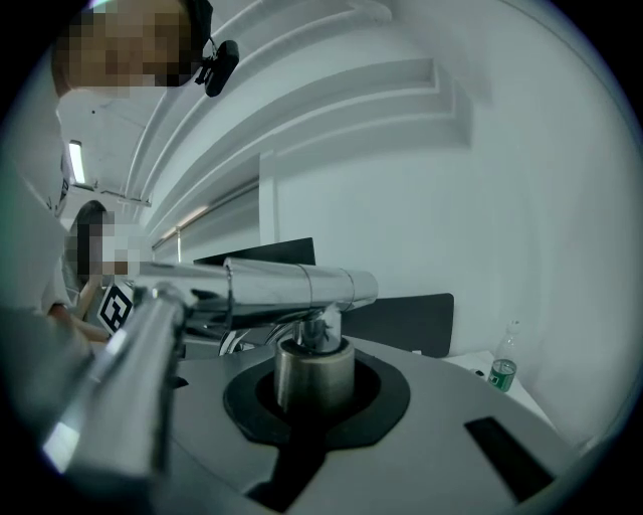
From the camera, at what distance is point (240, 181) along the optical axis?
0.963 metres

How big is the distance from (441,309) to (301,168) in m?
0.780

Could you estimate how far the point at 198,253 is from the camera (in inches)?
52.39

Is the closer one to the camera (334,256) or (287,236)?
(334,256)

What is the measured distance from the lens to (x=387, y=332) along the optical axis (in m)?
0.455

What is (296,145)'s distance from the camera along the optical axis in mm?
650

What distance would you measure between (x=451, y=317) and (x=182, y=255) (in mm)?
2498

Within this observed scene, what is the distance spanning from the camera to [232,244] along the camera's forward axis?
108.3cm

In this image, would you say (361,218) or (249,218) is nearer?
(361,218)

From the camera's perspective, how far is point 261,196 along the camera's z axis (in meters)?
0.699

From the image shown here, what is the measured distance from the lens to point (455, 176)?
41.0 centimetres

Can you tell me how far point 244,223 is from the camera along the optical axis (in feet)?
3.376

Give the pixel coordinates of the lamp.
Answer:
(313,375)

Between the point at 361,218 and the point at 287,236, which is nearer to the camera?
the point at 361,218

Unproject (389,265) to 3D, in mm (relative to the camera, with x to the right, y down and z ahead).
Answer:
(236, 30, 510)

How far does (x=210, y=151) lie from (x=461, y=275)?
5.172 ft

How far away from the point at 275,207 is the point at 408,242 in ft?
1.913

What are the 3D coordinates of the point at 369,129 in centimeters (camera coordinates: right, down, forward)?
(20.0, -54.5, 52.3)
